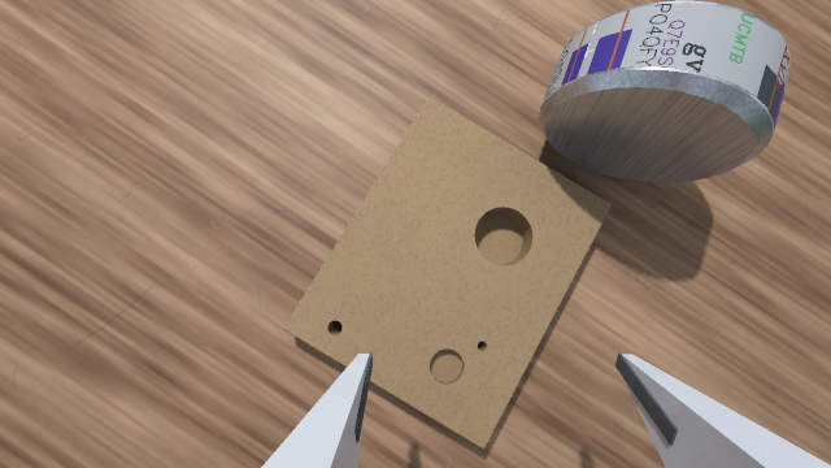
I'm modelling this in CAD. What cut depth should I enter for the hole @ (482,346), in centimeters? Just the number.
0.9
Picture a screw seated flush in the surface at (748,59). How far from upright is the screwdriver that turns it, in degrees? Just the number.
7
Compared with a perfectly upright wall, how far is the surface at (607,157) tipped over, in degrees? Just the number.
0
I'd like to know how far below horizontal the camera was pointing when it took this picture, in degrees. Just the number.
83
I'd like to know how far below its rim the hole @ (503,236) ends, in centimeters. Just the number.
1.4
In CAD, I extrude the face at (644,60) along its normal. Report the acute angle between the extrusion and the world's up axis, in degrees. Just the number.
34
